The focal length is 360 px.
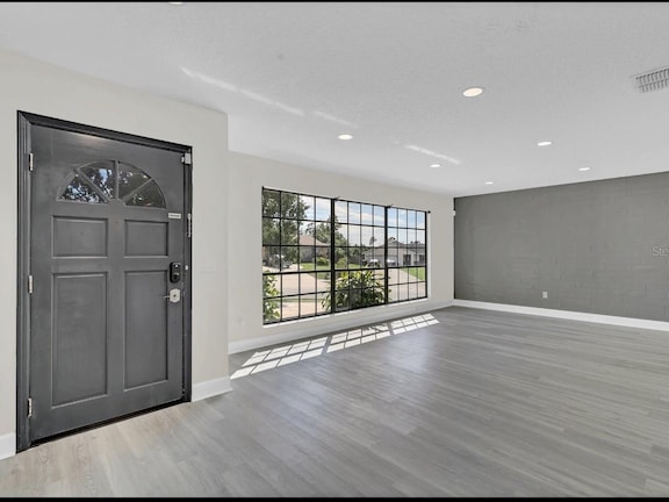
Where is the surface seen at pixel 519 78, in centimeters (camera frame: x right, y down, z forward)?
(134, -125, 257)

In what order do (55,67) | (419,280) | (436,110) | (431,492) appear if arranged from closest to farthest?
1. (431,492)
2. (55,67)
3. (436,110)
4. (419,280)

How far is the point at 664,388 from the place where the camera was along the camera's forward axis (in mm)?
3334

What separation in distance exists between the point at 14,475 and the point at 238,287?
9.16 feet

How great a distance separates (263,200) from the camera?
5.01 metres

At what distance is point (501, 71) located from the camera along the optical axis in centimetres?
247

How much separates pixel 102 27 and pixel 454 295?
26.2 feet

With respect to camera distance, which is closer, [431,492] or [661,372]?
[431,492]

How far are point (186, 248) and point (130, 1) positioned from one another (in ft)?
7.04

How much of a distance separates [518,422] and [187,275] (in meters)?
2.87

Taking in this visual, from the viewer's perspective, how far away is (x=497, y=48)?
2.17 meters

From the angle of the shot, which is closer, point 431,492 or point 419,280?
point 431,492

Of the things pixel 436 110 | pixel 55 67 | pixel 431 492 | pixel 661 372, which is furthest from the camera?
pixel 661 372

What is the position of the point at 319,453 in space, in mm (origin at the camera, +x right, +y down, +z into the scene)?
(-92, 1284, 2256)

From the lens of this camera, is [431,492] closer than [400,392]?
Yes

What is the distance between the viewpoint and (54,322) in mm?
2434

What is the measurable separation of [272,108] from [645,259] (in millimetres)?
6577

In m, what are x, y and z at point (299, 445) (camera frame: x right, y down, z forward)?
(-0.23, 1.29, 2.35)

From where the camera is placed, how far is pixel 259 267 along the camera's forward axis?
4.83 m

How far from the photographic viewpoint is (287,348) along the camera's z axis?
4768mm

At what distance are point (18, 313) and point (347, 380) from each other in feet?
8.69

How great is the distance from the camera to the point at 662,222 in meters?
5.83

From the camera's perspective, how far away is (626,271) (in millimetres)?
6135
